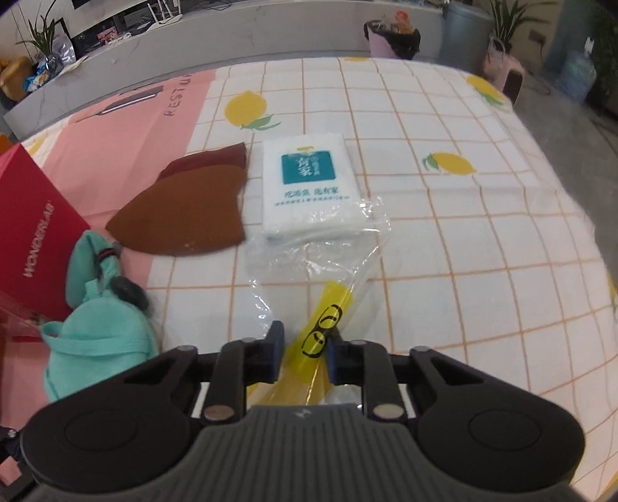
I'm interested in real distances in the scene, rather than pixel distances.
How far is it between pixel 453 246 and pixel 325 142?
0.131 metres

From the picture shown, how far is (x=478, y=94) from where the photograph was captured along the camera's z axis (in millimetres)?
279

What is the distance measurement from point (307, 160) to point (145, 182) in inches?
5.93

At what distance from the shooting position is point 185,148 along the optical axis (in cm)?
25.0

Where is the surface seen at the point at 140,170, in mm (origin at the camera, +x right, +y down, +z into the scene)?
(-162, -88, 241)

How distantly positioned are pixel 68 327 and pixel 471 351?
25.7 cm

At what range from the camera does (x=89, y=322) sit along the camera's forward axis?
144mm

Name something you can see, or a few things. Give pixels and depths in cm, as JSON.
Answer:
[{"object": "brown cloth", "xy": [185, 216], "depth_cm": 20.2}, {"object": "yellow biohazard label", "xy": [320, 324], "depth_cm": 14.7}, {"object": "white tissue pack", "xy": [309, 185], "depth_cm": 20.2}]

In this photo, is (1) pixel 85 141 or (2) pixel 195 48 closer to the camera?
(1) pixel 85 141

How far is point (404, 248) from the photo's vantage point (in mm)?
185

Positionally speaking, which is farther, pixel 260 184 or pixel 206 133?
pixel 206 133

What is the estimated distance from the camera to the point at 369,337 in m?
0.160

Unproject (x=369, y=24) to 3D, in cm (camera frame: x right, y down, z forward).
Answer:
(25.6, -94.8, 85.7)

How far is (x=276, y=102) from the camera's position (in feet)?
0.893

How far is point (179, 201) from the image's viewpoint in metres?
0.208

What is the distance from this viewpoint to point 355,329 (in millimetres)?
162

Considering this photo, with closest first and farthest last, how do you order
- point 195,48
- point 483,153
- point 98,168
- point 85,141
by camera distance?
point 483,153 < point 98,168 < point 85,141 < point 195,48

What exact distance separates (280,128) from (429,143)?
139mm
